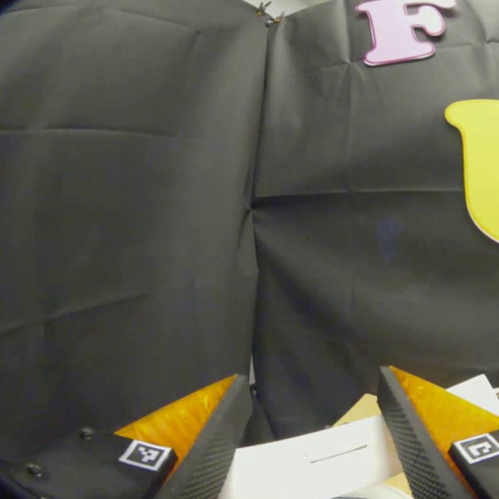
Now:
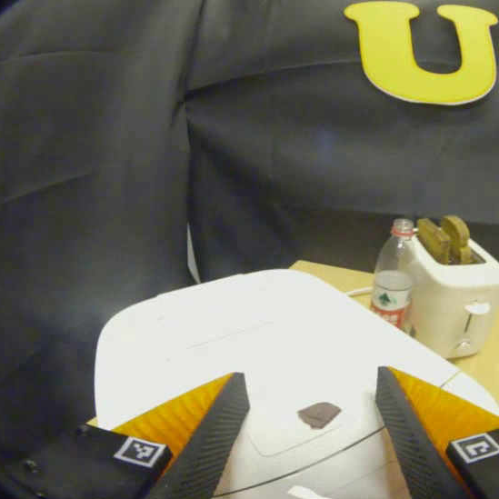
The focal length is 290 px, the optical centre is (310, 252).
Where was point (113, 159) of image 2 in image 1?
[171, 279]
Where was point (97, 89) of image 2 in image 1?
[151, 193]
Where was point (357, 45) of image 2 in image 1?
[460, 168]
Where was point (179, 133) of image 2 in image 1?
[246, 251]
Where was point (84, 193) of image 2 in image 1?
[137, 315]
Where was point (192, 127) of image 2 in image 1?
[260, 244]
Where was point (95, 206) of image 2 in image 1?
[151, 329]
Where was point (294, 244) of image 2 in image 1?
[365, 383]
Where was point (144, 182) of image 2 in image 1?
[206, 303]
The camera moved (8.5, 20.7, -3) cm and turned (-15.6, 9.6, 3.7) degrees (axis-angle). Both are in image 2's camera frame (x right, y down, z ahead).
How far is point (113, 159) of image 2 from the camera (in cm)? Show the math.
Same point in image 1: (171, 279)
Lens distortion: too large to triangulate
Depth: about 59.2 cm
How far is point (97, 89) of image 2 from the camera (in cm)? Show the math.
Same point in image 1: (151, 193)
Lens distortion: too large to triangulate
Depth: about 47.2 cm
